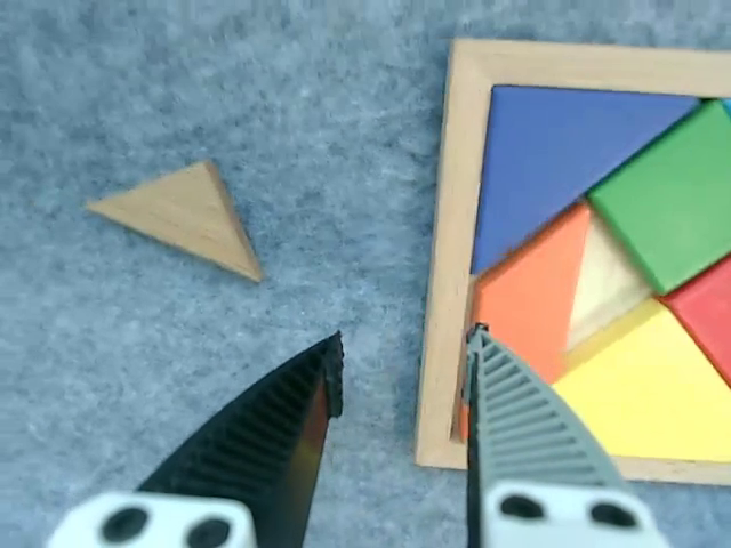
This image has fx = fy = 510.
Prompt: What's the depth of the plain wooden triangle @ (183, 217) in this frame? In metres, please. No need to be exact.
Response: About 0.13 metres from the camera.

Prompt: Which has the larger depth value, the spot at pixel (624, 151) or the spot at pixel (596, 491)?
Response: The spot at pixel (624, 151) is the farther one.

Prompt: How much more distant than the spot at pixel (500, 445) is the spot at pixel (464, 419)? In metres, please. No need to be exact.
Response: I'd say 0.07 metres.

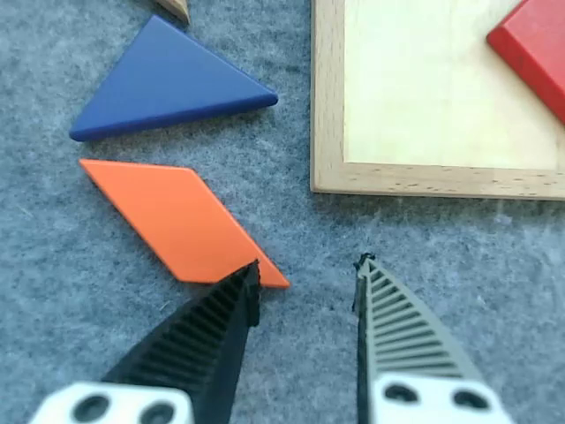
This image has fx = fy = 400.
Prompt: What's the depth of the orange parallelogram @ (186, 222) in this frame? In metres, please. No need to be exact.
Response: About 0.12 metres from the camera.

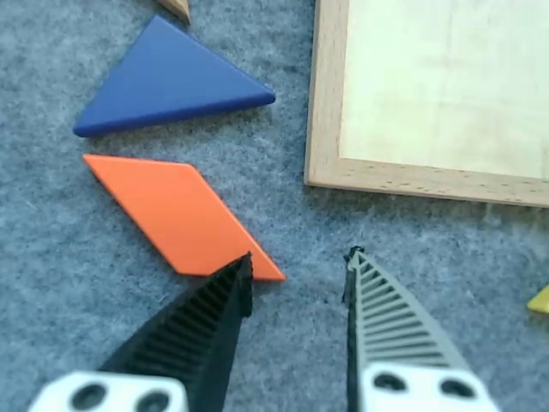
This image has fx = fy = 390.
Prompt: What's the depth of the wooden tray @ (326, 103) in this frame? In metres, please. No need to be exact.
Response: About 0.13 metres from the camera.

